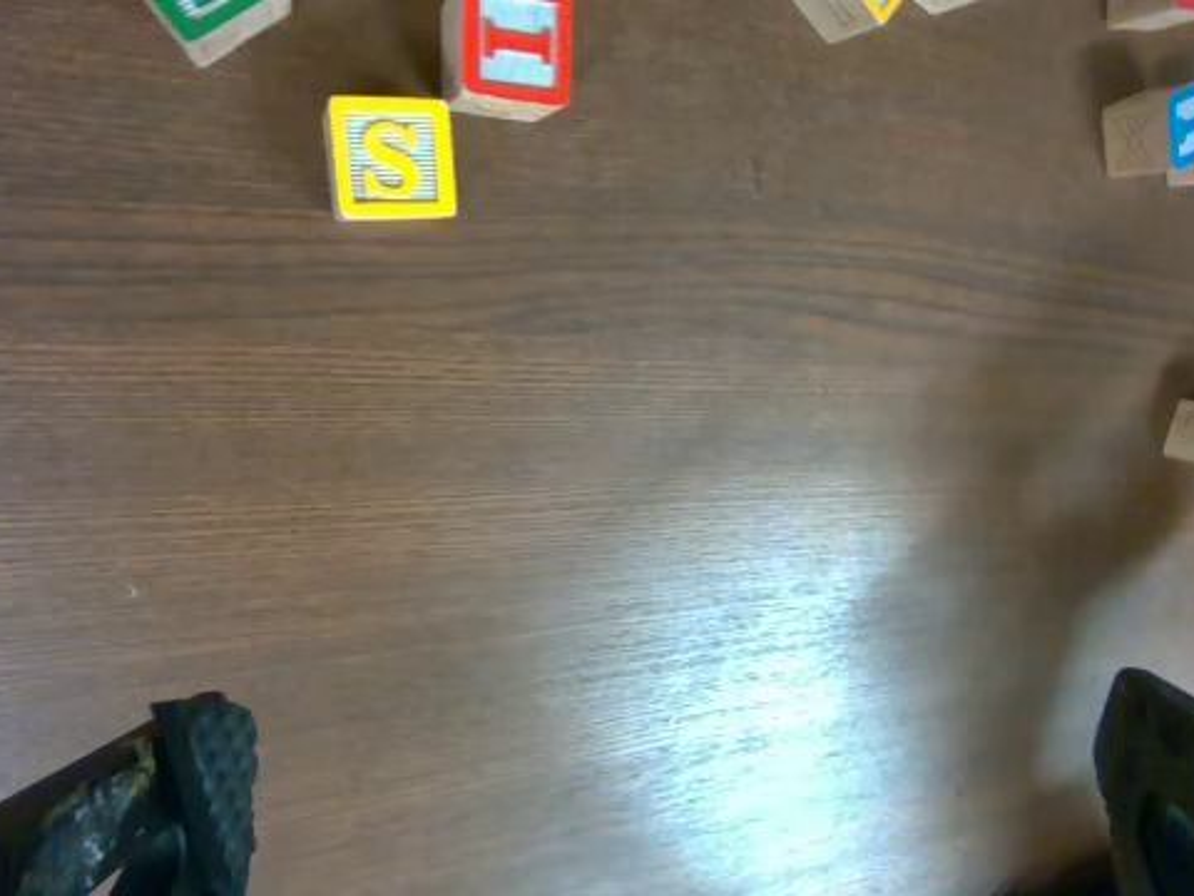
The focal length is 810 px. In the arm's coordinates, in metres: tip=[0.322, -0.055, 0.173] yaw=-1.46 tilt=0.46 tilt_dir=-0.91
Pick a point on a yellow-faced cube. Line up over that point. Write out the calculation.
Yellow-faced cube: at (391, 145)
Spot straight below the gripper: (424, 437)
Gap right in the picture ≈ -0.009 m
Gap up in the picture ≈ 0.084 m
Picture right, in the arm's axes = (cos(yaw), sin(yaw)) = (cos(-1.46), sin(-1.46)) = (0.111, -0.994)
Picture up, in the arm's axes = (-sin(yaw), cos(yaw)) = (0.994, 0.111)
Move = gap right · picture right + gap up · picture up = -0.009 · (0.111, -0.994) + 0.084 · (0.994, 0.111) = (0.082, 0.018) m
Goal = tip + move = (0.322, -0.055) + (0.082, 0.018) = (0.404, -0.037) m
Distance to move = √(0.082² + 0.018²) = 0.084 m
Lined up already (within 0.02 m)? 0.084 ≥ 0.02, so no
